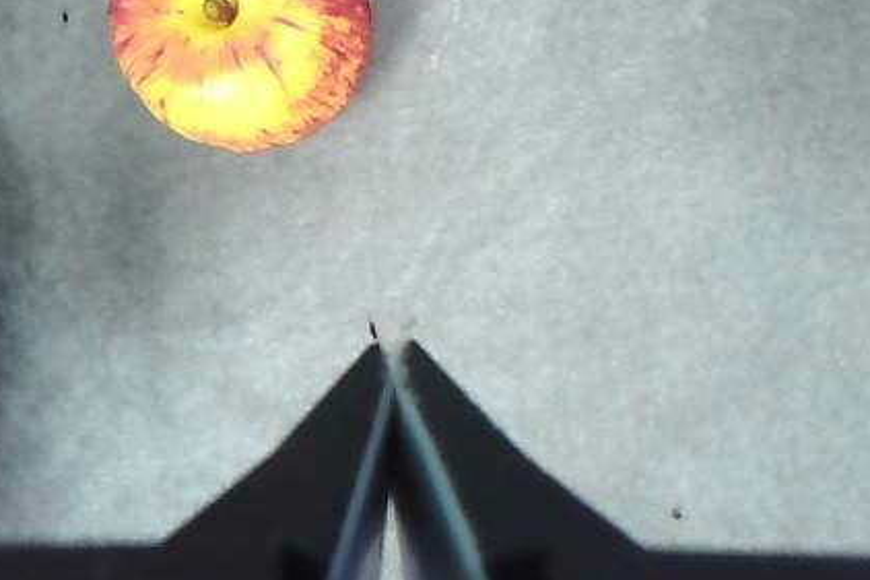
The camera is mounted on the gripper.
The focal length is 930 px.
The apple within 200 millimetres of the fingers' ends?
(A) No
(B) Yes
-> (B) Yes
